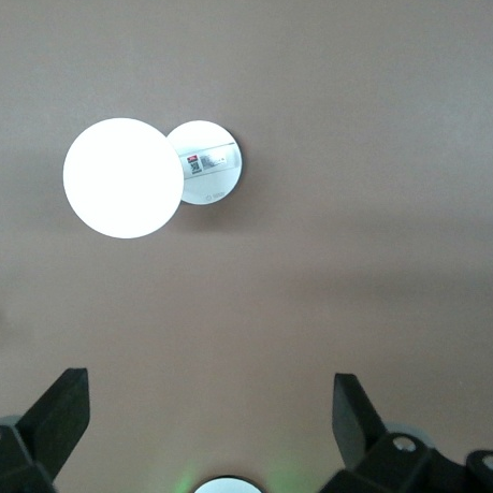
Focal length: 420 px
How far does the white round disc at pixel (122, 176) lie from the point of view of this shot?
16.1 inches
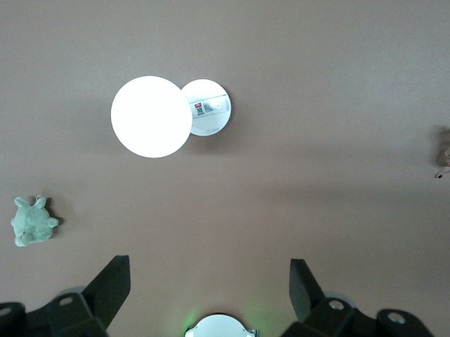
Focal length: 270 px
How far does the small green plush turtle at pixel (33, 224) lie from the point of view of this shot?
25.7 inches
